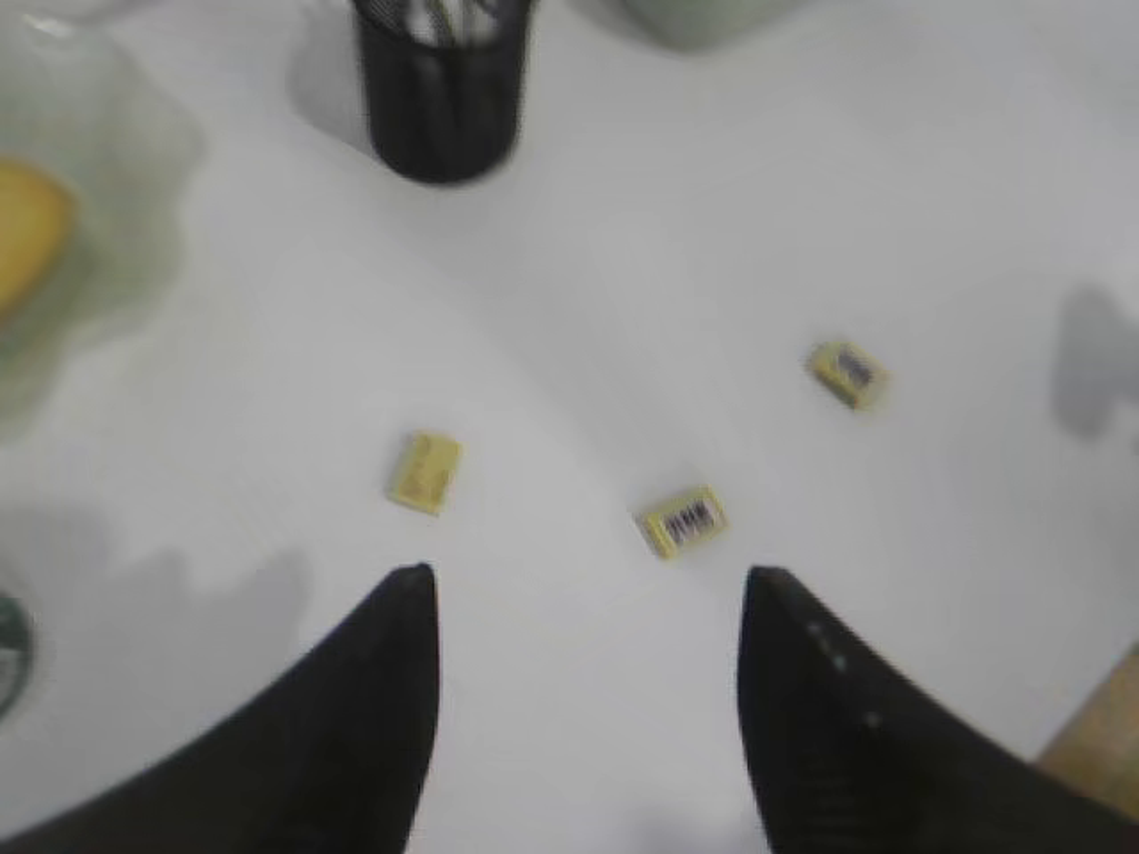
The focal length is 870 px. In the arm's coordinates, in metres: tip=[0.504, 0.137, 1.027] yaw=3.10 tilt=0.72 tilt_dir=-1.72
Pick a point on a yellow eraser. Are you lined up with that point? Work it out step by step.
Yellow eraser: pixel (429, 463)
Where the gripper would land if it went straight down: (516, 682)
Gap right in the picture ≈ -0.041 m
Gap up in the picture ≈ 0.087 m
Picture right, in the arm's axes = (cos(yaw), sin(yaw)) = (cos(3.10), sin(3.10)) = (-0.999, 0.042)
Picture up, in the arm's axes = (-sin(yaw), cos(yaw)) = (-0.042, -0.999)
Move = gap right × picture right + gap up × picture up = -0.041 × (-0.999, 0.042) + 0.087 × (-0.042, -0.999) = (0.037, -0.089) m
New position = tip + move = (0.504, 0.137) + (0.037, -0.089) = (0.541, 0.048) m
Distance to move = √(0.037² + (-0.089)²) = 0.096 m
Lined up (within 0.02 m)? 0.096 ≥ 0.02, so no
